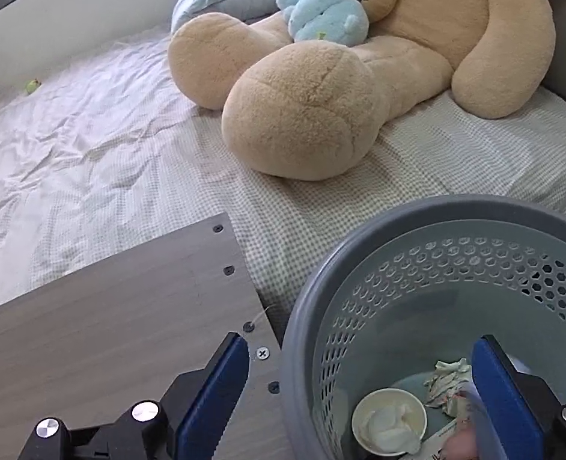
> please estimate depth for pixel (472, 406)
[A] 23.7 cm
[B] 16.8 cm
[C] 47.0 cm
[D] 33.4 cm
[D] 33.4 cm
> So how far is pixel (381, 74) from pixel (377, 397)?
[A] 45.7 cm
[B] 25.5 cm
[A] 45.7 cm
> Is it the case that pixel (190, 172) lies farther from the camera than pixel (377, 397)?
[A] Yes
[B] No
[A] Yes
